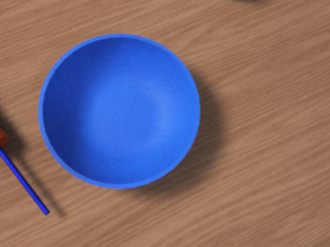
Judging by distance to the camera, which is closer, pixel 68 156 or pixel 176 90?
pixel 68 156

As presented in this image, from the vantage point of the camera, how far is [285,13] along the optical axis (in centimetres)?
29.4

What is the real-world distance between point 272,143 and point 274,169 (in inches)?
0.85

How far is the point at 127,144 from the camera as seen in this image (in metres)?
0.25

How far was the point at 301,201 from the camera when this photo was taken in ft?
0.84

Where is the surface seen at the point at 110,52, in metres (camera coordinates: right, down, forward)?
(-0.043, -0.057, 0.250)

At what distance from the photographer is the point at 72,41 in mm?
270

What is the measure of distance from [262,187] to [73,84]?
0.573 feet

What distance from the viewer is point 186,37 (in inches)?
11.01

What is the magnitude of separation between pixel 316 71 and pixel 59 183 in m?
0.24

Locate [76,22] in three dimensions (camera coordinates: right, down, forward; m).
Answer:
(-0.078, -0.088, 0.273)

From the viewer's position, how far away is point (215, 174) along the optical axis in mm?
255

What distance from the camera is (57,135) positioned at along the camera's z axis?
0.753ft

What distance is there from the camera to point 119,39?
0.792ft

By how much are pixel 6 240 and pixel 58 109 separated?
105 millimetres
